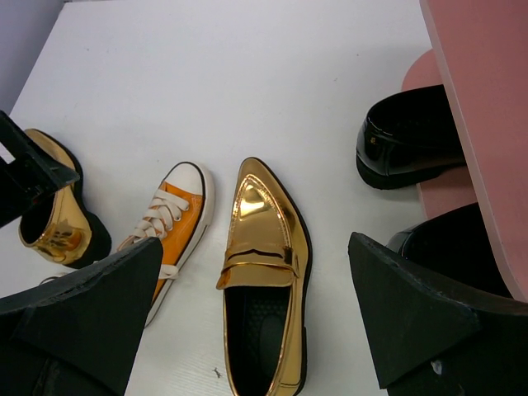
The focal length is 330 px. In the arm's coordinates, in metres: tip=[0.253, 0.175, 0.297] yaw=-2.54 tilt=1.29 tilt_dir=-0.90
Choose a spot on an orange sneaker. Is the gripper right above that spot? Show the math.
Orange sneaker: at (178, 216)
Where the gripper would land: (321, 303)
Error right in the image ~ -0.170 m
Error up in the image ~ 0.109 m
Image right, in the arm's axes = (cos(yaw), sin(yaw)) = (cos(-2.54), sin(-2.54)) = (-0.824, -0.566)
Image up, in the arm's axes = (-sin(yaw), cos(yaw)) = (0.566, -0.824)
Move = error right * image right + error up * image up = -0.170 * (-0.824, -0.566) + 0.109 * (0.566, -0.824) = (0.202, 0.006) m
Target = tip + move = (0.253, 0.175) + (0.202, 0.006) = (0.455, 0.181) m
Distance to move = sqrt(0.202**2 + 0.006**2) = 0.202 m
Lined up (within 0.02 m)? 0.202 >= 0.02, so no
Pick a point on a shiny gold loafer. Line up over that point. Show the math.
Shiny gold loafer: at (265, 276)
Where the gripper would land: (321, 303)
Error right in the image ~ -0.046 m
Error up in the image ~ 0.019 m
Image right, in the arm's axes = (cos(yaw), sin(yaw)) = (cos(-2.54), sin(-2.54)) = (-0.824, -0.566)
Image up, in the arm's axes = (-sin(yaw), cos(yaw)) = (0.566, -0.824)
Move = error right * image right + error up * image up = -0.046 * (-0.824, -0.566) + 0.019 * (0.566, -0.824) = (0.049, 0.010) m
Target = tip + move = (0.253, 0.175) + (0.049, 0.010) = (0.302, 0.185) m
Distance to move = sqrt(0.049**2 + 0.010**2) = 0.050 m
Lined up to begin with (within 0.02 m)? 0.050 >= 0.02, so no
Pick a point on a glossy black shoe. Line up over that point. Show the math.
Glossy black shoe: at (407, 139)
Where the gripper would land: (321, 303)
Error right in the image ~ 0.107 m
Error up in the image ~ 0.131 m
Image right, in the arm's axes = (cos(yaw), sin(yaw)) = (cos(-2.54), sin(-2.54)) = (-0.824, -0.566)
Image up, in the arm's axes = (-sin(yaw), cos(yaw)) = (0.566, -0.824)
Move = error right * image right + error up * image up = 0.107 * (-0.824, -0.566) + 0.131 * (0.566, -0.824) = (-0.014, -0.169) m
Target = tip + move = (0.253, 0.175) + (-0.014, -0.169) = (0.239, 0.006) m
Distance to move = sqrt((-0.014)**2 + (-0.169)**2) = 0.170 m
Lined up to begin with (within 0.02 m)? 0.170 >= 0.02, so no
